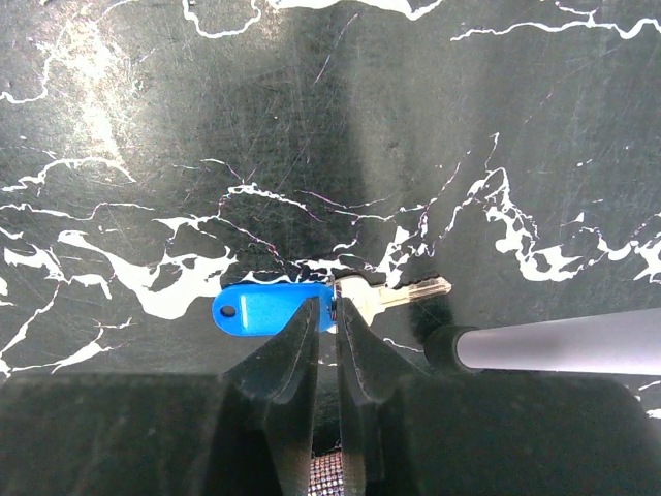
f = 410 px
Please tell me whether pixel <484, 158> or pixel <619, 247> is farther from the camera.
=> pixel <619, 247>
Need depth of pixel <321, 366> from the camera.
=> 17.1 cm
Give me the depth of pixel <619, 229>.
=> 16.7 cm
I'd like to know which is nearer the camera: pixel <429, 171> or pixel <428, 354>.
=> pixel <429, 171>
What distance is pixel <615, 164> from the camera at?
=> 15.5 cm
